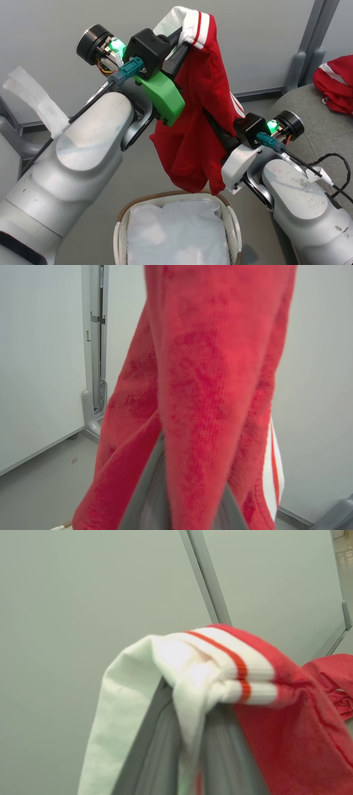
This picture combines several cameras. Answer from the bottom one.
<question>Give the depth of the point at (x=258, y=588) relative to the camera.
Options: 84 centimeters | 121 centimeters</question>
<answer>84 centimeters</answer>
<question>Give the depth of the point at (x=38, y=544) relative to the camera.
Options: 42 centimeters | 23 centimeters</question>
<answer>42 centimeters</answer>
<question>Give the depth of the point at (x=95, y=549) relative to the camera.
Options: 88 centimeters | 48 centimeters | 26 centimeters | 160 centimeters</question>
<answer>48 centimeters</answer>
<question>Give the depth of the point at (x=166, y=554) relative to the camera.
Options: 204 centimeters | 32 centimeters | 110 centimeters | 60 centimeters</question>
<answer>60 centimeters</answer>
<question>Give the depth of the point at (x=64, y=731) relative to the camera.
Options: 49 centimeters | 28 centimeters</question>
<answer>49 centimeters</answer>
